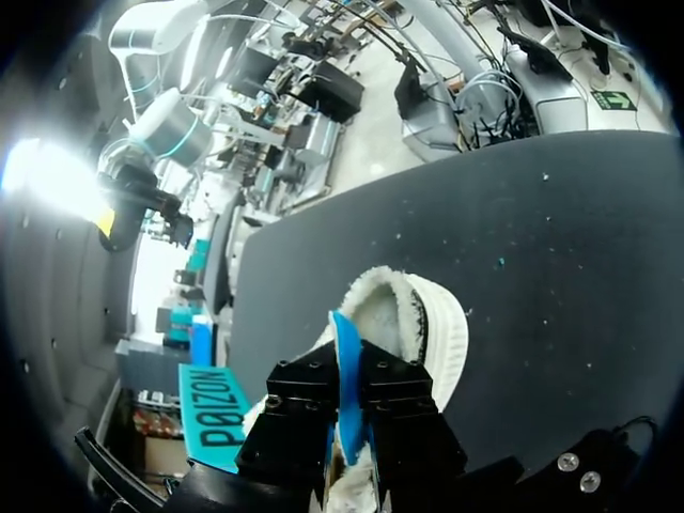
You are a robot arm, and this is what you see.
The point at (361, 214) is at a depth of 22.5 cm.
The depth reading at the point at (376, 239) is 20.2 cm.
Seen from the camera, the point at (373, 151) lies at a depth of 145.8 cm.
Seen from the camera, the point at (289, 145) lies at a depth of 160.9 cm.
